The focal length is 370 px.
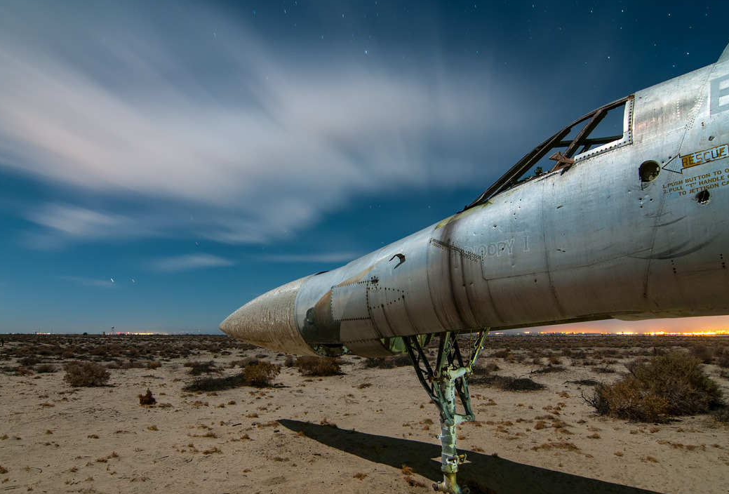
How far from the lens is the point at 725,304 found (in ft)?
10.9

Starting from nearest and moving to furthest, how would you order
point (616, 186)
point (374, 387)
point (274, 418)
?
point (616, 186) < point (274, 418) < point (374, 387)

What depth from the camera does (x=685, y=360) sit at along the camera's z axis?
45.0 ft

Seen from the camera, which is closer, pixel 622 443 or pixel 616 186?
pixel 616 186

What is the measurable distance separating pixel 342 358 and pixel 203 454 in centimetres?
2818

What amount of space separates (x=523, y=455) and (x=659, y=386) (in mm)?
7751

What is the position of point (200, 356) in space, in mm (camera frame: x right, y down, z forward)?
(-15717, 10581, 34946)

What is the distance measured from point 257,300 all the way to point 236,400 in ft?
26.0

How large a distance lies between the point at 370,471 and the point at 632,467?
19.4 feet

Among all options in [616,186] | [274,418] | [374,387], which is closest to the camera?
[616,186]

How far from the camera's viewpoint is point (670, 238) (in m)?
3.41

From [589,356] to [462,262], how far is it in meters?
34.6

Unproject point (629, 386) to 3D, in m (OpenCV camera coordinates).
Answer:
(9.61, 5.10, 13.01)

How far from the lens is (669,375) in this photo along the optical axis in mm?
13322

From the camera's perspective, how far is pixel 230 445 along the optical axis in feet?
31.8

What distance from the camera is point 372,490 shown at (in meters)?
6.98

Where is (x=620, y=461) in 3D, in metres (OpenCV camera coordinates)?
(6.07, 5.09, 8.43)

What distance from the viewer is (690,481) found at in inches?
285

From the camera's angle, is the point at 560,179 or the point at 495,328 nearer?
the point at 560,179

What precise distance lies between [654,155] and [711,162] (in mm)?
461

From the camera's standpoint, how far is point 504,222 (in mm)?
4860

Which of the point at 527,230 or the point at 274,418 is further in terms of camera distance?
the point at 274,418

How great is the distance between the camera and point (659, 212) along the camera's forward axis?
11.5 feet
